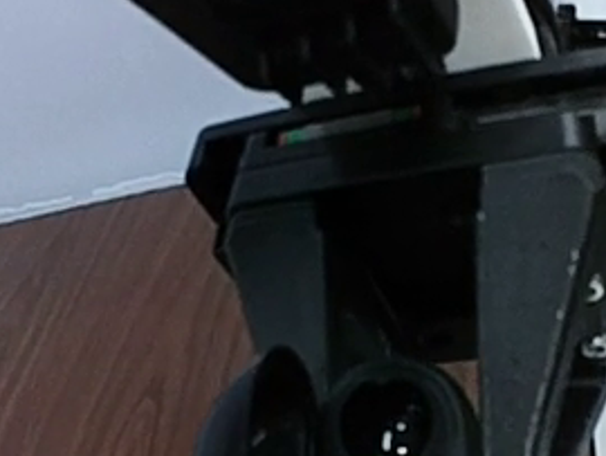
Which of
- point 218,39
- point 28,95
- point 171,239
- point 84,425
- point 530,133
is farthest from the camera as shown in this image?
point 28,95

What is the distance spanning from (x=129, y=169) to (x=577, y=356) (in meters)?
0.69

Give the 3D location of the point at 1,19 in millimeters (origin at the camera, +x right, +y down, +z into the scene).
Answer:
(-302, -209, 698)

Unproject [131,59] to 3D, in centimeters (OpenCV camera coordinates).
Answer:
(-16.5, -16.1, 70.3)

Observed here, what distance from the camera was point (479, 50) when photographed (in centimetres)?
13.6

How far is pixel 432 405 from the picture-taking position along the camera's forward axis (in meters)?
0.11

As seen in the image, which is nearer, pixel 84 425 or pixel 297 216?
pixel 297 216

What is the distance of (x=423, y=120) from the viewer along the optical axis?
5.38 inches

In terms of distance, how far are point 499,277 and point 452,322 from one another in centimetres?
5.0

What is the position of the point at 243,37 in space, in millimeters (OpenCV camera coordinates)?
(-8, -25, 98)

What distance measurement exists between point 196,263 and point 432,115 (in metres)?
0.47

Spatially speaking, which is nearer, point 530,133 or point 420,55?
point 420,55

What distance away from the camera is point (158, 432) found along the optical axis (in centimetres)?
46.2

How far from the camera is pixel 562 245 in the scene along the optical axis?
0.11 m

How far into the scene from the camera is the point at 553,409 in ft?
0.36

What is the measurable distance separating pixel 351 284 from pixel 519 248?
0.04m

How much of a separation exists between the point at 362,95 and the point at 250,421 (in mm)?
72

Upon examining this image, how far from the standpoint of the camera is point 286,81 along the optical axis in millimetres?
109

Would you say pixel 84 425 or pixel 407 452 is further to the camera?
pixel 84 425

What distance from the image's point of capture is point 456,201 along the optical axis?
13.3 cm

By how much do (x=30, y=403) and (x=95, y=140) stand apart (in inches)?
12.85

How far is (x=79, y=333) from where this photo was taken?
57.5 centimetres

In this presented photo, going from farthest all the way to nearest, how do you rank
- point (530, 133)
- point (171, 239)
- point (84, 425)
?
point (171, 239) → point (84, 425) → point (530, 133)
